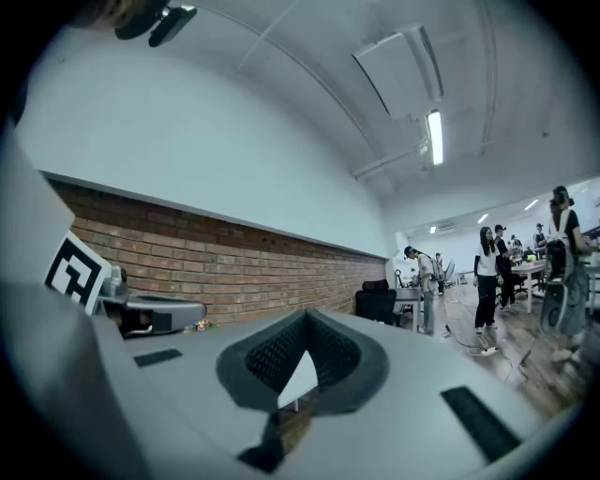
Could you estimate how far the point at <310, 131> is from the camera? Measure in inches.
63.1 in
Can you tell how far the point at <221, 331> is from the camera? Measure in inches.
2.4 in
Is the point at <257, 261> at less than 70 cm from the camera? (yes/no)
no
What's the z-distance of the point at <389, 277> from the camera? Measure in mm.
3141 mm
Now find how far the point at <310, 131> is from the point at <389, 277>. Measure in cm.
346.7 cm
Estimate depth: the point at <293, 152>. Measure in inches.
49.3 in
